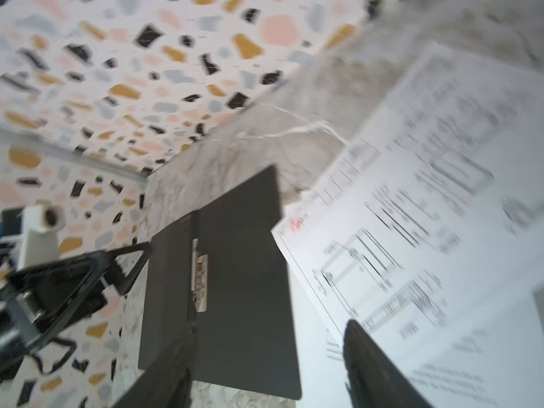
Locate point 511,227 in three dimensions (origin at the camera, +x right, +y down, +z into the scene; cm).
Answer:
(19.8, 1.8, 18.7)

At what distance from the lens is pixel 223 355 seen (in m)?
0.378

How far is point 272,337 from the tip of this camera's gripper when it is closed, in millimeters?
259

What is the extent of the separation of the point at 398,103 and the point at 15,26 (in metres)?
0.591

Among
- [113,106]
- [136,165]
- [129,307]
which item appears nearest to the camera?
[113,106]

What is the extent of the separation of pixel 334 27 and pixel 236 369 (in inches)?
20.68

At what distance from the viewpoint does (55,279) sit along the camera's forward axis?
22.5 cm

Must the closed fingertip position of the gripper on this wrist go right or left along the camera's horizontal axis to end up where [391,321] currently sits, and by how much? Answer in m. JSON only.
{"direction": "right", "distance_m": 0.122}

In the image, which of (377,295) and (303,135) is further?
(303,135)

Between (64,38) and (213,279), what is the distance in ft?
1.526

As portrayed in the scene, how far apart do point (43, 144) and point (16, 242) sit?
58.8cm

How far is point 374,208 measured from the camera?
0.264 meters

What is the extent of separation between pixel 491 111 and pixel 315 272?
238 mm

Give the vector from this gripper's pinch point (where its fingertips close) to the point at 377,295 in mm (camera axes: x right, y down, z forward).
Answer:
(114, 43, 150)

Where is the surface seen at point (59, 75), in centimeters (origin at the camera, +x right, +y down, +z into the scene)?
(-42.0, -23.8, 44.7)

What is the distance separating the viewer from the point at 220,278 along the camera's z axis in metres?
0.422

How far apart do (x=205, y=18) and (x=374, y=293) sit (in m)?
0.438

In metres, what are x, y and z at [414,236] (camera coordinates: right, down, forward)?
(0.145, 0.031, 0.232)

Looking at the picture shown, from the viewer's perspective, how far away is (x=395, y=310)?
0.755ft

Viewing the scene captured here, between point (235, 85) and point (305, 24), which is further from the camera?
point (235, 85)

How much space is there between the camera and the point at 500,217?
0.192m

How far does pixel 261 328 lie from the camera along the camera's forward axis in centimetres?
33.6

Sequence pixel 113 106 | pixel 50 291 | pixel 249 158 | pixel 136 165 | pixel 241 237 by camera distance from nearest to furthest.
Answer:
pixel 50 291 < pixel 241 237 < pixel 249 158 < pixel 113 106 < pixel 136 165

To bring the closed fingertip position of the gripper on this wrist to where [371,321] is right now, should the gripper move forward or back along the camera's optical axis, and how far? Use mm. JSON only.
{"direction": "forward", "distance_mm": 148}

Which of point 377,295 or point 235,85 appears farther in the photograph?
point 235,85

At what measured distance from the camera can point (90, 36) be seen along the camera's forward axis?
1.251 feet

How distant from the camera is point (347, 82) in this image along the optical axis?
1.067 ft
